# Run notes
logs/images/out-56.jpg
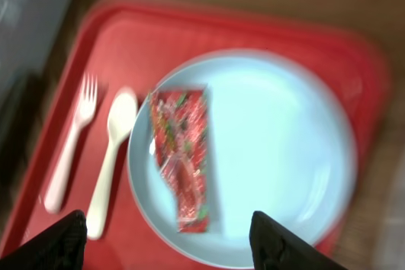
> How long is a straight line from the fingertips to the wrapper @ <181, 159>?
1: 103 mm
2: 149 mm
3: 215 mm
2
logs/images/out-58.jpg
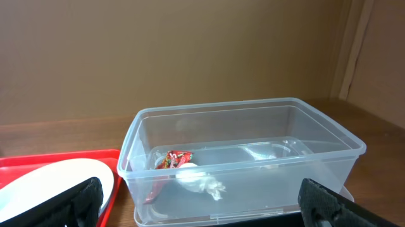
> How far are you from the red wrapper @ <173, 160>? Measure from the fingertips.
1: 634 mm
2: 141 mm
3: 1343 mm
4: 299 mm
4
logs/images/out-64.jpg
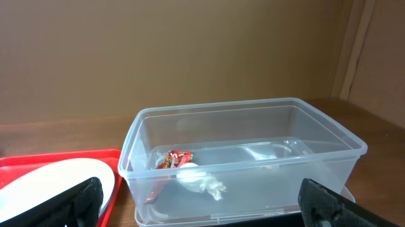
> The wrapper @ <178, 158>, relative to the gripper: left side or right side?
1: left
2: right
1
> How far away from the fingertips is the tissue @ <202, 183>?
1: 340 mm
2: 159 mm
2
